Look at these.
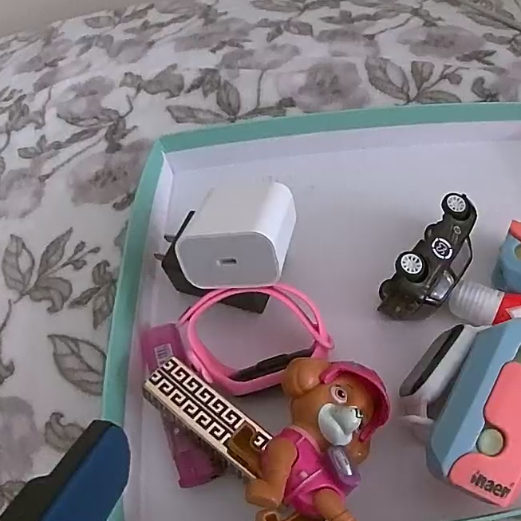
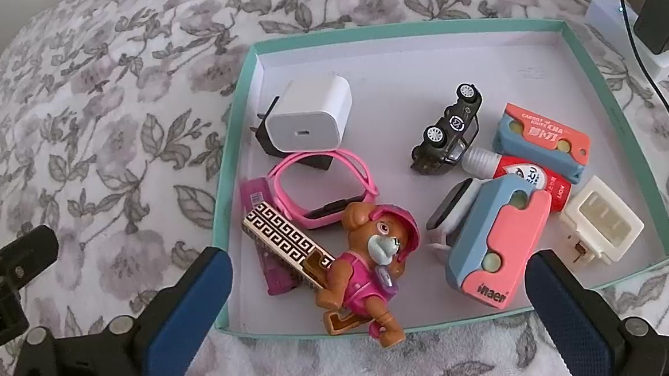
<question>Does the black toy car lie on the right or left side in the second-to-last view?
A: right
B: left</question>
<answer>A</answer>
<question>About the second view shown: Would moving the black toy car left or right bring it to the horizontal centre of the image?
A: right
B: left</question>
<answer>B</answer>
